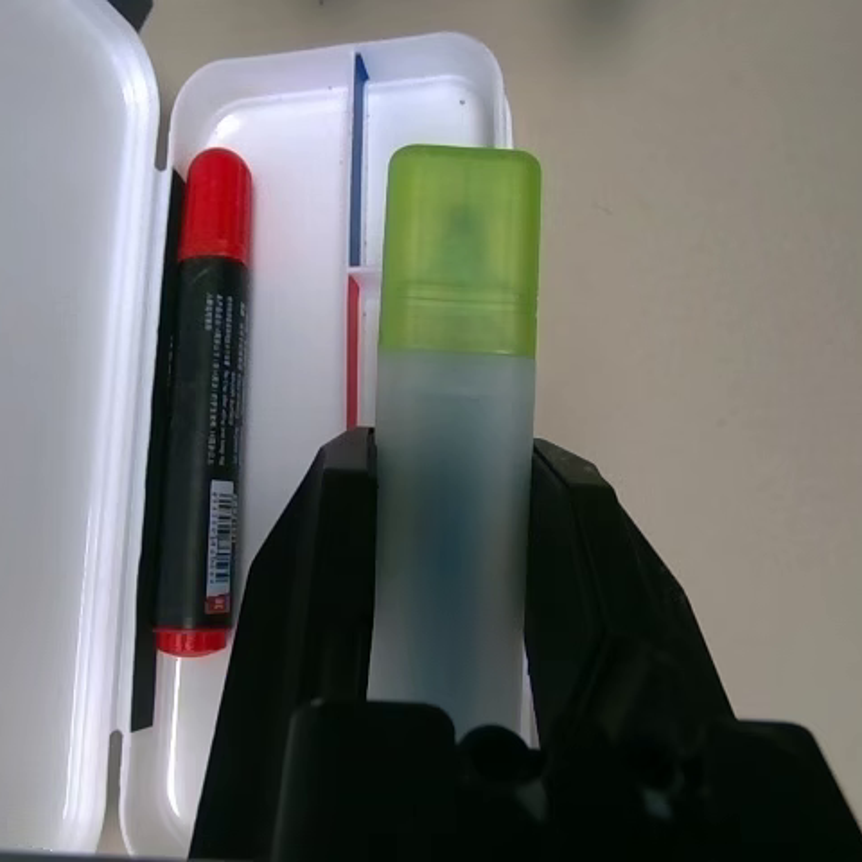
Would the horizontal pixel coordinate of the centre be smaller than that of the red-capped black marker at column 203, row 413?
No.
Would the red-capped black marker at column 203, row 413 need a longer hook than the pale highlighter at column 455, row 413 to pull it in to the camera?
Yes.
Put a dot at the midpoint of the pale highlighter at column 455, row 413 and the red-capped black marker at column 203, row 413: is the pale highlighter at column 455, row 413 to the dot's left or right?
Right.
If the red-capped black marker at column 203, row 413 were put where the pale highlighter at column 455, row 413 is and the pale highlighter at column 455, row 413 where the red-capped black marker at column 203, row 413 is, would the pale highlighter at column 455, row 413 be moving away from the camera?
Yes.
